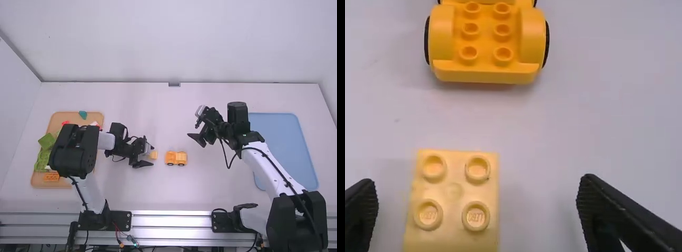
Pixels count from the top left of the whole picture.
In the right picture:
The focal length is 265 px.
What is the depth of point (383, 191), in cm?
11.4
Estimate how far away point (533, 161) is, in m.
0.123
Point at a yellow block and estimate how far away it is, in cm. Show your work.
Position in the image: (452, 207)
Opposite edges: (409, 202), (498, 202)
Apparent size = 498 - 409 = 89 px
Real size ≈ 3.1 cm
Distance from the camera = focal length * real size / apparent size = 265 * 3.1 / 89 = 9.2 cm
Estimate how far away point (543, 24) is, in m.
0.125
